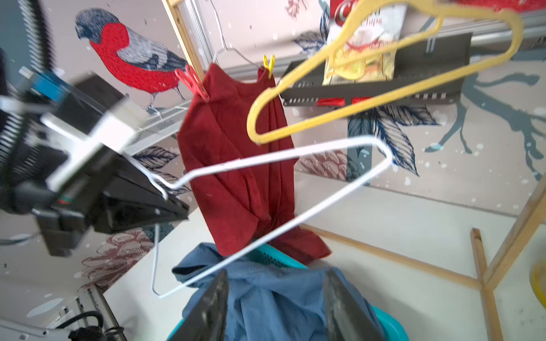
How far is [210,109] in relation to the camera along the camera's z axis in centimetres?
32.1

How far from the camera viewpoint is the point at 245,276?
13.48 inches

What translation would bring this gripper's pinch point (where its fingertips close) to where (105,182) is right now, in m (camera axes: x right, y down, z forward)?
(-0.155, -0.039, 0.080)

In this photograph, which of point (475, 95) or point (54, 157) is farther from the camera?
point (475, 95)

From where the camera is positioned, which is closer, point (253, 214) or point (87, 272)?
point (253, 214)

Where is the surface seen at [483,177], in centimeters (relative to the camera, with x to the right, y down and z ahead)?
(57.2, 2.3, 52.2)

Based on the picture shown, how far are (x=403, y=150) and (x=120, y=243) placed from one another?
39.09 inches

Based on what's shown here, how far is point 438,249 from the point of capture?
0.469 metres

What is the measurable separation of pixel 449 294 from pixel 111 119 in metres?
0.612

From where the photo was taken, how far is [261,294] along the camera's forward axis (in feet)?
1.112

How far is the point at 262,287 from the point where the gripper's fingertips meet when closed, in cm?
28.8

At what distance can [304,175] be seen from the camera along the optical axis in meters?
0.819

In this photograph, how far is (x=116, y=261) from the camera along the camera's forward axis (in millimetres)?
664

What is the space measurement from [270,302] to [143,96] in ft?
2.305

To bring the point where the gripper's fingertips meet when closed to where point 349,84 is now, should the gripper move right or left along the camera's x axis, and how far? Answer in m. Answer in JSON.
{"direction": "right", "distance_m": 0.165}

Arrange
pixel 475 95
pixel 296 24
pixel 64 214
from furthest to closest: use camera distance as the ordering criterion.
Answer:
pixel 296 24
pixel 475 95
pixel 64 214

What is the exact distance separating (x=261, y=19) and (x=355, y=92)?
1.392 feet

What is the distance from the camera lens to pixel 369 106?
0.950 feet

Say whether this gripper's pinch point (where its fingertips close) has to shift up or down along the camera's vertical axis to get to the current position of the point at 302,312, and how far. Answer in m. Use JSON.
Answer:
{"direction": "down", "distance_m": 0.192}

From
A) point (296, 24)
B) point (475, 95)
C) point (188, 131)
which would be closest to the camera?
point (188, 131)

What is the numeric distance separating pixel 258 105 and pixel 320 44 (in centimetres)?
44.7

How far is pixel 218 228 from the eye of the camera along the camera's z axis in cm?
30.7

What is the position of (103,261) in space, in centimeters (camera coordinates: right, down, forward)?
(-56.7, 28.8, 63.7)

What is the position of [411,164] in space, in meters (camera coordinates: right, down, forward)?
(0.441, -0.010, 0.613)

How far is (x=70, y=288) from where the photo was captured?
1.905 ft

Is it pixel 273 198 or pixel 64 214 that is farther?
pixel 273 198

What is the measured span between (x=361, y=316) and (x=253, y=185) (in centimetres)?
32.1
